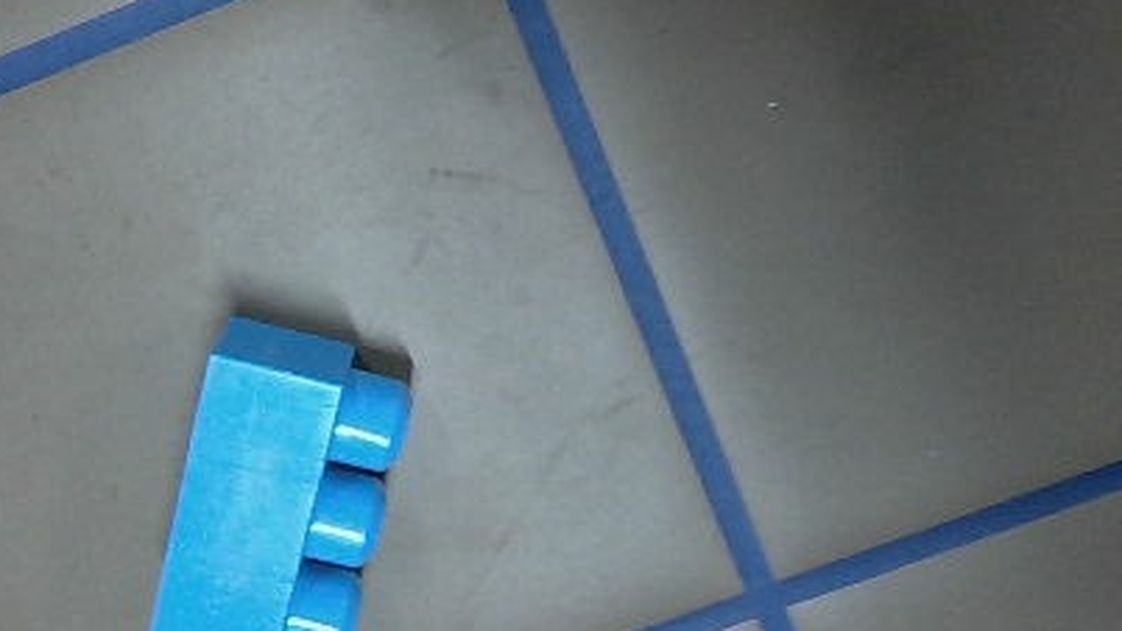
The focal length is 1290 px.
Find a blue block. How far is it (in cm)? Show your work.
Location: (300, 434)
Opposite edges: (185, 480), (381, 525)
Size in pixels = √((381 − 185)² + (525 − 480)²) = 201 px
Physical size ≈ 5.6 cm
Depth = focal length × physical size ÷ size in pixels = 1290 × 5.6 ÷ 201 = 35.9 cm
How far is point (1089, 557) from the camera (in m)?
0.38
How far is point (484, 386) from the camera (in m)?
0.36
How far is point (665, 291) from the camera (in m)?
0.35
